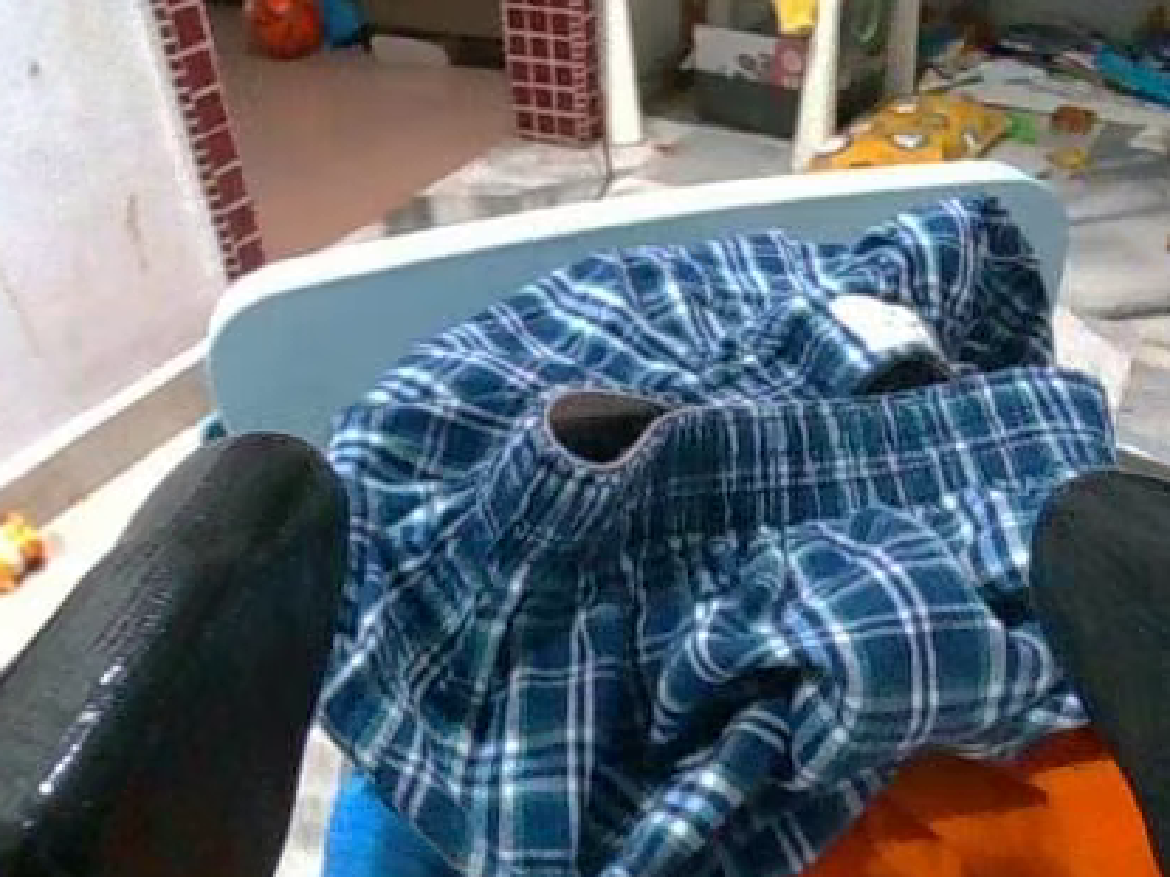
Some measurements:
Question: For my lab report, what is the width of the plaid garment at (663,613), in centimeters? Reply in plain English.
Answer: From the image, the width of the plaid garment at (663,613) is estimated at 19.8 cm.

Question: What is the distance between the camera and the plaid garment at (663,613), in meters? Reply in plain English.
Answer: The estimated depth of the plaid garment at (663,613) from the camera is 0.259 m.

